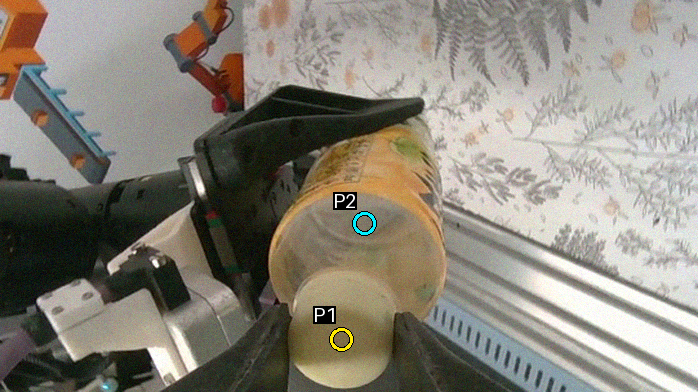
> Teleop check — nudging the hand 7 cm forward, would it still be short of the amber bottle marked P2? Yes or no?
no
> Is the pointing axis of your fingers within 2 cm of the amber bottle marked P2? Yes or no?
yes
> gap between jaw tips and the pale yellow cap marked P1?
about 1.2 cm
